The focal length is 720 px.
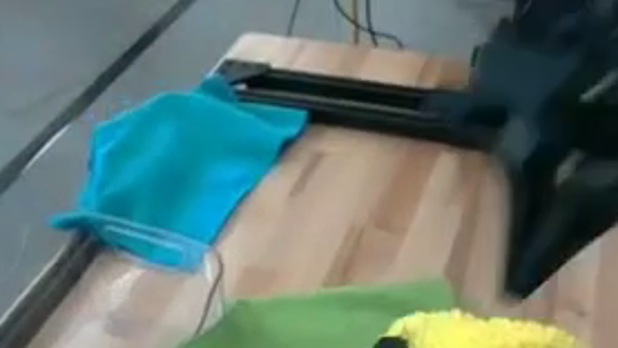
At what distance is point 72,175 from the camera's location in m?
2.241

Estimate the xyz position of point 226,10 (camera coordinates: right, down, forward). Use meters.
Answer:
(-0.327, -0.652, 3.005)

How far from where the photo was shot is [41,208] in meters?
2.128

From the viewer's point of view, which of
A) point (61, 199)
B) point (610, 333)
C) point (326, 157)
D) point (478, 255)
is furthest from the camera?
point (61, 199)

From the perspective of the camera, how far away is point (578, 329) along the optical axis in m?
0.574

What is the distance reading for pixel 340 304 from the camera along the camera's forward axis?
23.94 inches

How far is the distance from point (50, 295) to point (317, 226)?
0.819ft

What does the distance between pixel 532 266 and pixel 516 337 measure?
0.956 feet

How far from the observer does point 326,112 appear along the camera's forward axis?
0.829 metres

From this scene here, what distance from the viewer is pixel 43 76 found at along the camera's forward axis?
2.711 metres

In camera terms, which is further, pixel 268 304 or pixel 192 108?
pixel 192 108

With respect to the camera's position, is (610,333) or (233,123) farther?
(233,123)

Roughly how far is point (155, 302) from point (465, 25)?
2.391m

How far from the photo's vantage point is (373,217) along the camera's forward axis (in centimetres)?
70.1

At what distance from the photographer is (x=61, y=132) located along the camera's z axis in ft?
7.936

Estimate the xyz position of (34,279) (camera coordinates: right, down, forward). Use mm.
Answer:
(-242, 95, 647)

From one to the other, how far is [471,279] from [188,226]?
0.902 feet

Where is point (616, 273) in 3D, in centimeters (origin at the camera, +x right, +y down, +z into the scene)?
(27.3, 8.8, 61.9)

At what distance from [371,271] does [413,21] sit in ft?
7.700

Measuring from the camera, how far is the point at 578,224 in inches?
14.14

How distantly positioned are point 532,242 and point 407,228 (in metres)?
0.323

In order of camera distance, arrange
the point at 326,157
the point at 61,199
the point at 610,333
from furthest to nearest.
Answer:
the point at 61,199, the point at 326,157, the point at 610,333

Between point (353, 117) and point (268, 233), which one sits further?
point (353, 117)
